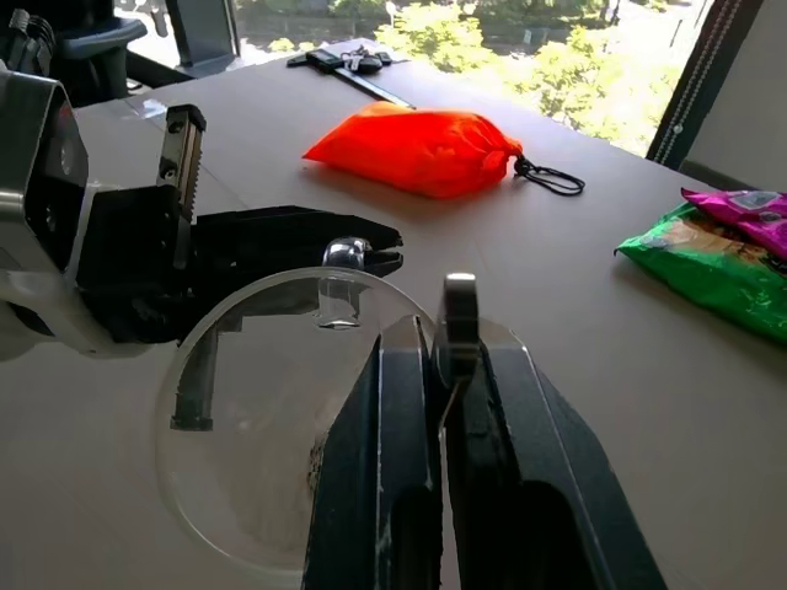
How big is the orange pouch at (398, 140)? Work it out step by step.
True size ≈ 17.0 cm
Edges: (339, 125), (505, 169)
Size in the image = √((505 − 339)² + (169 − 125)²) = 172 px
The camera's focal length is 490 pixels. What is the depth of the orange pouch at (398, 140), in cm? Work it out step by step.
Depth = focal length × true size ÷ size in the image = 490 × 17.0 ÷ 172 = 48.4 cm
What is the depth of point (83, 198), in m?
0.156
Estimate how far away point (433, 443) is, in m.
0.065
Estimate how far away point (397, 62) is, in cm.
72.8
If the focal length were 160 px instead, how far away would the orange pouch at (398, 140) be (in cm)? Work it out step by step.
Depth = focal length × true size ÷ size in the image = 160 × 17.0 ÷ 172 = 15.8 cm
